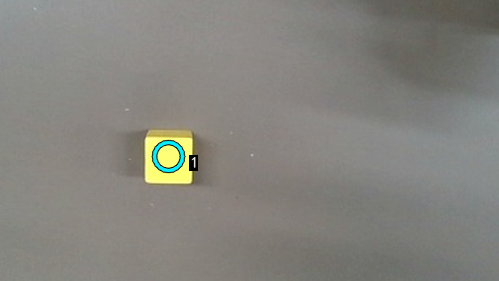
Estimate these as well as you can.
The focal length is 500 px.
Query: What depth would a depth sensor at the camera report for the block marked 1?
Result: 52.4 cm
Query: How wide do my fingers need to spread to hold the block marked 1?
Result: 5.3 cm
